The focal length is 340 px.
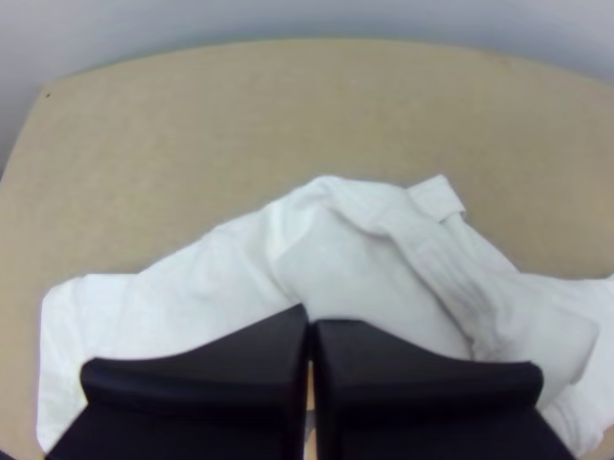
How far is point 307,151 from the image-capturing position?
0.269 meters

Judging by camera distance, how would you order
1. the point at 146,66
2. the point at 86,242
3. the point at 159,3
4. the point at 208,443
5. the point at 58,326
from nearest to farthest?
the point at 208,443 < the point at 58,326 < the point at 86,242 < the point at 159,3 < the point at 146,66

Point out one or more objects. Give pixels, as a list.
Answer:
- T-shirt [205,295]

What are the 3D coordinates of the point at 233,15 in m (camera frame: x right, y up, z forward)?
(-0.082, 0.238, 0.314)

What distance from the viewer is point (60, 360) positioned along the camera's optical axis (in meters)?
0.194

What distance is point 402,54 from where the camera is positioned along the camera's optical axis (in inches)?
12.77

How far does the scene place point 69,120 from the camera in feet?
0.971

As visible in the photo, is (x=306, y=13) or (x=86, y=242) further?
(x=306, y=13)

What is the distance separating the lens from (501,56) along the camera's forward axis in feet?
1.100

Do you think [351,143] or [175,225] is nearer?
[175,225]

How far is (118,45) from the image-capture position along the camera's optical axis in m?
0.315

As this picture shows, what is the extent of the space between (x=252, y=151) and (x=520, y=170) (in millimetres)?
242

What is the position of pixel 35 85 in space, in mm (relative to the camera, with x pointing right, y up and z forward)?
(-378, 198, 323)

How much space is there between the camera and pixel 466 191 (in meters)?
0.254

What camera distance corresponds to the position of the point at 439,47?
334 mm

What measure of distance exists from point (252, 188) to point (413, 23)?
11.24 inches

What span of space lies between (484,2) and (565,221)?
0.913ft

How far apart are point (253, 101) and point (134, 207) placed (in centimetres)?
14.2
